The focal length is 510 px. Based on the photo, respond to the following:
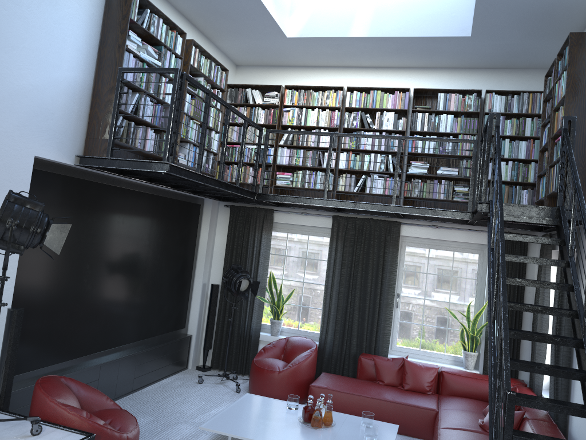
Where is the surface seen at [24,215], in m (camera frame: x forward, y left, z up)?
(3.19, 1.68, -0.10)

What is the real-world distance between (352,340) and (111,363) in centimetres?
302

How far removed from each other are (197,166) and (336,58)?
3.02 metres

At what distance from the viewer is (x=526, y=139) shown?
6.40 metres

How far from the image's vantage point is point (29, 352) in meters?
4.44

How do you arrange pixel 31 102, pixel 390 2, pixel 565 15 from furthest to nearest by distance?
pixel 390 2
pixel 565 15
pixel 31 102

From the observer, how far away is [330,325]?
6842 mm

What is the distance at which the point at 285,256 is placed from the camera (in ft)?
24.2

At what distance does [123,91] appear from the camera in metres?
4.78

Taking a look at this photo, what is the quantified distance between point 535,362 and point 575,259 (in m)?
2.47

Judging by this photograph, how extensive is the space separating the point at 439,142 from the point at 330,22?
2.06 m

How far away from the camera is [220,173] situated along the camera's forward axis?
5.44 metres

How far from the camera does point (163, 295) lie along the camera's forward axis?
652 centimetres

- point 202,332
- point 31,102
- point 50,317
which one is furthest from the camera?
point 202,332

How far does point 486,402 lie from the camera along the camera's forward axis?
590cm

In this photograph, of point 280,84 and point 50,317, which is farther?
point 280,84

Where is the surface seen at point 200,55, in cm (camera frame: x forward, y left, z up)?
(616, 113, 174)

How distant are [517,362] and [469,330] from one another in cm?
303

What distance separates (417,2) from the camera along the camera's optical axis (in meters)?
6.04

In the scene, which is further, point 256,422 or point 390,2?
point 390,2

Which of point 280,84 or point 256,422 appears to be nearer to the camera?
point 256,422

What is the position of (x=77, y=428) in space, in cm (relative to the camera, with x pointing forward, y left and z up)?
(358, 152, -162)

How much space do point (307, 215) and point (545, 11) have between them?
3804mm
